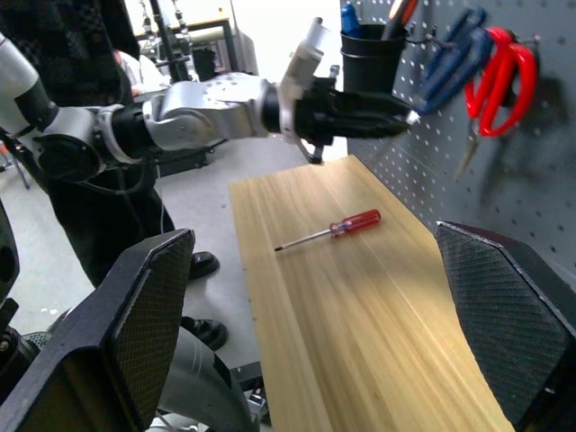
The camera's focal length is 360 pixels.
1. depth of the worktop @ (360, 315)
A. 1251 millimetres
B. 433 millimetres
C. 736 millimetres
B. 433 millimetres
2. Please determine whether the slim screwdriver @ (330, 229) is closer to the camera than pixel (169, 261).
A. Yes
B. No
B. No
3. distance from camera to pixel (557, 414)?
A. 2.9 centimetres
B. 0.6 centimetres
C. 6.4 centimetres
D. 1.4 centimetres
C. 6.4 centimetres
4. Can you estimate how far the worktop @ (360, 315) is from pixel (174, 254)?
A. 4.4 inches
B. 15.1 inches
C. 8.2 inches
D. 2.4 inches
B. 15.1 inches
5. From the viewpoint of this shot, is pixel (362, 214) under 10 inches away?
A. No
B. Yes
A. No
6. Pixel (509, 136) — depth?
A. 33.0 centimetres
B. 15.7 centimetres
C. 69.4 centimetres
A. 33.0 centimetres
